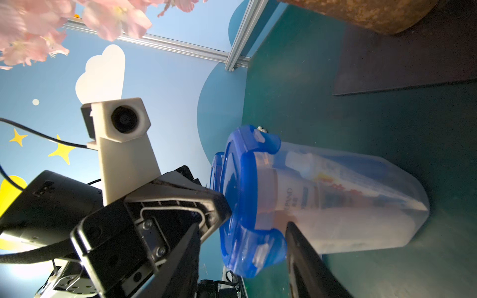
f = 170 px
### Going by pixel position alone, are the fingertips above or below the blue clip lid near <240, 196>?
The fingertips appear below the blue clip lid near <240, 196> in the picture.

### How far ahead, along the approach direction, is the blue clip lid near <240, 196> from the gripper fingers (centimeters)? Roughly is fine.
The blue clip lid near <240, 196> is 1 cm ahead.

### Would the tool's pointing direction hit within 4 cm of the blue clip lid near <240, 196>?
Yes.

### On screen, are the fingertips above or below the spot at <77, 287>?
In the photo, the fingertips are above the spot at <77, 287>.

